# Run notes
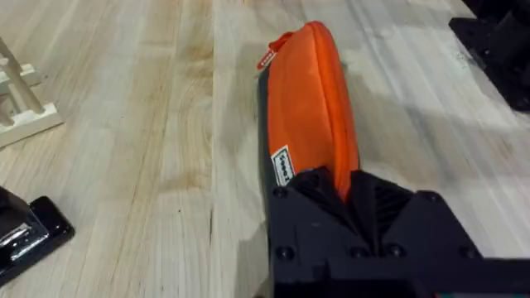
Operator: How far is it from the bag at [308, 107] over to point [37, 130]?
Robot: about 25.1 centimeters
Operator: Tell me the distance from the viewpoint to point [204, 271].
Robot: about 22.8 centimeters
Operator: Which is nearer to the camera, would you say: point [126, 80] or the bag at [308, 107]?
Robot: the bag at [308, 107]
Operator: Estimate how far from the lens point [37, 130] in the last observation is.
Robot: about 27.9 centimeters
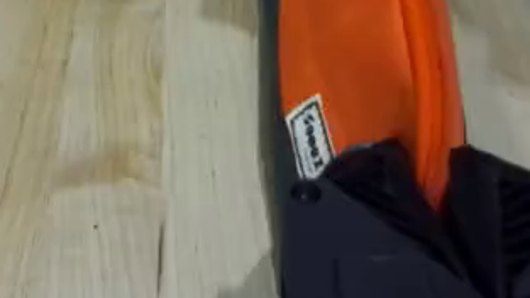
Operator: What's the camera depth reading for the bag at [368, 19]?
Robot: about 22.0 centimeters
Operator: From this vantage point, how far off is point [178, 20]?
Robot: about 32.1 centimeters
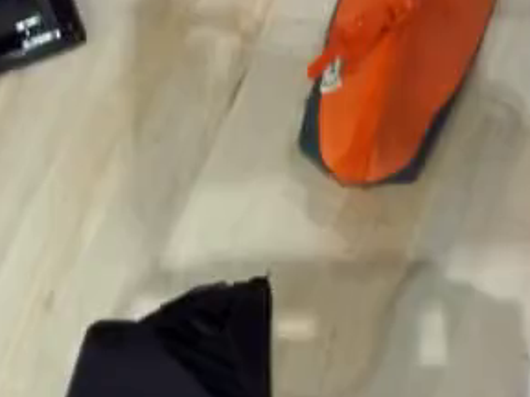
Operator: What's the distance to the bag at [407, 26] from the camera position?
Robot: about 32.9 centimeters
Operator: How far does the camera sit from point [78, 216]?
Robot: about 42.0 centimeters
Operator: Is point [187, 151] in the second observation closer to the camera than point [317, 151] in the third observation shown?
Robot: yep
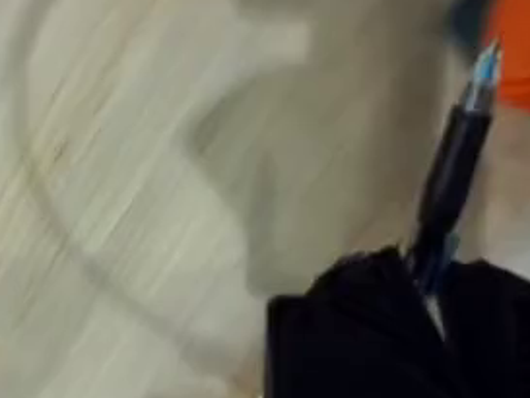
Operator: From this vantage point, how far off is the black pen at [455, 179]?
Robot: about 19.8 centimeters
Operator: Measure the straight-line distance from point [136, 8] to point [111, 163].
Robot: about 7.1 centimeters
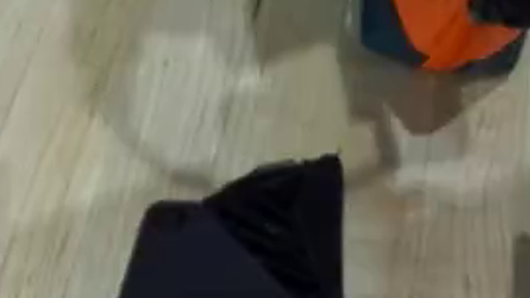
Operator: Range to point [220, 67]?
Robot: about 33.1 centimeters
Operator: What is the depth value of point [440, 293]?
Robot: about 29.6 centimeters
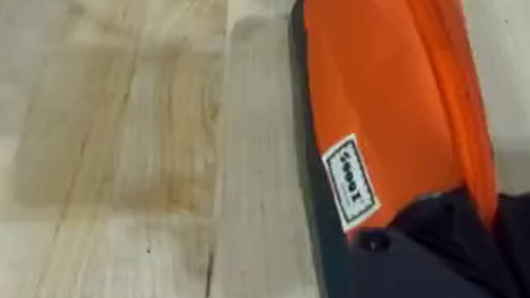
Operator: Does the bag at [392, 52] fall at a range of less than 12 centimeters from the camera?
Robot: nope
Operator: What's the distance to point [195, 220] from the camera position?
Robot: about 28.1 centimeters
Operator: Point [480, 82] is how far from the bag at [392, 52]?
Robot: about 14.5 centimeters
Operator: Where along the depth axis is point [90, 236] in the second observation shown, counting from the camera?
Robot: about 25.3 centimeters
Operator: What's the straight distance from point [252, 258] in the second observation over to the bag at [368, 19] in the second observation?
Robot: about 10.7 centimeters
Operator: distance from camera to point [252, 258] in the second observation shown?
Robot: about 25.7 centimeters
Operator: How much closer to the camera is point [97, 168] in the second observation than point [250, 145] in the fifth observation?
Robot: 4.8 centimeters
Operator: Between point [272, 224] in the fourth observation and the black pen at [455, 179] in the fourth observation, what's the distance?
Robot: about 14.6 centimeters
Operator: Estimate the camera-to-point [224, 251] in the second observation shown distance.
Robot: about 25.7 centimeters
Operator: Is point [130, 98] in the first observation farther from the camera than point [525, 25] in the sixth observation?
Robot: nope
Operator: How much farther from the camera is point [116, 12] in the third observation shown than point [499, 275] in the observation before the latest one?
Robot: 14.9 centimeters
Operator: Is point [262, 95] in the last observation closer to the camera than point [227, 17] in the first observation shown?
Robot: yep
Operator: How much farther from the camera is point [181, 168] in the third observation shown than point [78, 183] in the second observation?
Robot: 15.8 centimeters
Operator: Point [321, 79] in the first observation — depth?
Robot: about 20.8 centimeters
